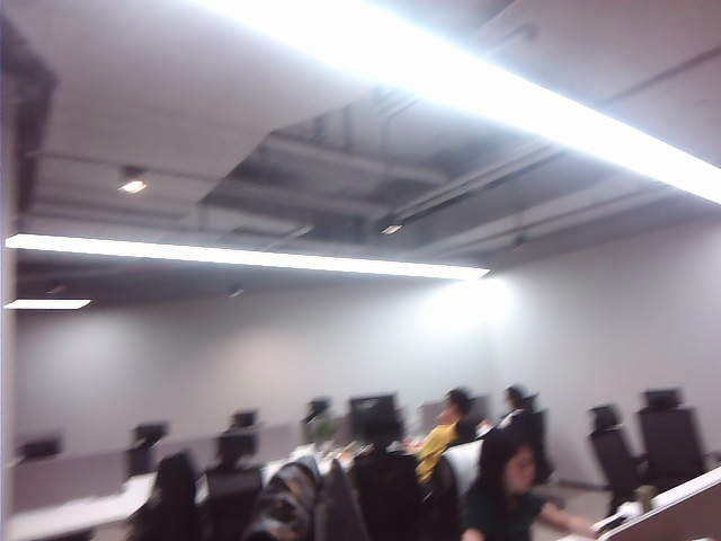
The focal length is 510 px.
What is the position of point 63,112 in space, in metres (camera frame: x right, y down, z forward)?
(-1.459, -0.761, 2.444)

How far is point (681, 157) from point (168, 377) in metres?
5.35

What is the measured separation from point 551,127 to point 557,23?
0.70 m

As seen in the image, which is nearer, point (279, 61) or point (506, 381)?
point (279, 61)

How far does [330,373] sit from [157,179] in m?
3.44

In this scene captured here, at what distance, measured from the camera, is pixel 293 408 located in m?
6.12

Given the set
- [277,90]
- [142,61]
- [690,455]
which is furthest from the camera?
[690,455]

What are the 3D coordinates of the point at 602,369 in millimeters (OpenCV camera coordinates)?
(2363, 990, 5235)

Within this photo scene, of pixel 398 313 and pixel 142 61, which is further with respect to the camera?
pixel 398 313

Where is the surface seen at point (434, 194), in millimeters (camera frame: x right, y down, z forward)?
(676, -818, 5380)

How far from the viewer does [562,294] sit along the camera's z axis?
5761 millimetres

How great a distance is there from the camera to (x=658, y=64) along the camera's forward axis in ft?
7.79

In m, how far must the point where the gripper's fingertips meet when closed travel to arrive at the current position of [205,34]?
2.21

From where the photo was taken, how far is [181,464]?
290.8 centimetres

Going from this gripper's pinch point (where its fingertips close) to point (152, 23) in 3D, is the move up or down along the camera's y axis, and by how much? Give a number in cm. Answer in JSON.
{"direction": "up", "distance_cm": 95.6}

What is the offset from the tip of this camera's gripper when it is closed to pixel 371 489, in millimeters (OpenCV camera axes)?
(16, 1418, 3335)

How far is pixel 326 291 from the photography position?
6880 mm

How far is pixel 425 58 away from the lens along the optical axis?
74.05 inches

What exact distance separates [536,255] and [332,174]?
2.81m

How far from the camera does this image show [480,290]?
688.0 centimetres

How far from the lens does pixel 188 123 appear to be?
264.0cm

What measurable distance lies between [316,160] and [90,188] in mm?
1738

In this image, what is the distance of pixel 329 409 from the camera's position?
6.18 m

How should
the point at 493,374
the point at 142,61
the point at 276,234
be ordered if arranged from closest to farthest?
1. the point at 142,61
2. the point at 276,234
3. the point at 493,374

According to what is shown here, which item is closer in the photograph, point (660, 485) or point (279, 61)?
point (279, 61)

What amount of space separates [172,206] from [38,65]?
2277 millimetres

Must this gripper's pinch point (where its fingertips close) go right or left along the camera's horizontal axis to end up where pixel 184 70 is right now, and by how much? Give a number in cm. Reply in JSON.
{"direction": "left", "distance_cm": 78.5}
